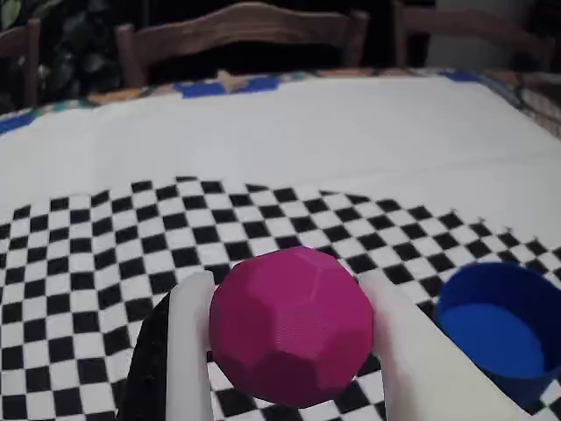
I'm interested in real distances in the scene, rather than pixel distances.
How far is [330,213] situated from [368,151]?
12.4 centimetres

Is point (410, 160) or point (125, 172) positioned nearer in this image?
point (125, 172)

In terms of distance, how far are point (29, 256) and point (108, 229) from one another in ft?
0.245

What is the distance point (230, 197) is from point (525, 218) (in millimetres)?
275

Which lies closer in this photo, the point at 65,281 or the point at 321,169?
the point at 65,281

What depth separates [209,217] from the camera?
374 millimetres

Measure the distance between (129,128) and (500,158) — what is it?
0.422m

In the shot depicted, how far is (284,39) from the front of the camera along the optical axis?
692 millimetres

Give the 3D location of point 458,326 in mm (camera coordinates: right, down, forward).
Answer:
(96, 81, 304)

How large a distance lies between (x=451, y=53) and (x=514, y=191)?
1.209 metres

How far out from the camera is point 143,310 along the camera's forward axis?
0.286 meters

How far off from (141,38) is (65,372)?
0.516 meters

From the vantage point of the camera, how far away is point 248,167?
0.445 metres

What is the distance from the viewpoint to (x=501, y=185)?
470 millimetres

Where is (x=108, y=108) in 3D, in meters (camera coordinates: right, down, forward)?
(-0.255, -0.122, 0.532)

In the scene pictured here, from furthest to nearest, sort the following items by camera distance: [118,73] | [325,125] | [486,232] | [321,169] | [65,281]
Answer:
[118,73]
[325,125]
[321,169]
[486,232]
[65,281]

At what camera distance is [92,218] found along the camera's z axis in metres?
0.359

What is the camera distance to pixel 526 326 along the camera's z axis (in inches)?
12.06

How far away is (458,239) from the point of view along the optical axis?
1.266 feet

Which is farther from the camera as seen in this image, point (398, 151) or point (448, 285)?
point (398, 151)

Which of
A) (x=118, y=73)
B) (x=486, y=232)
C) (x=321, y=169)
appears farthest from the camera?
(x=118, y=73)

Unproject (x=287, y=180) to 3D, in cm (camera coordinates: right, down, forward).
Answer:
(-2.5, -2.4, 43.5)

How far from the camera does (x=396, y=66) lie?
3.138ft
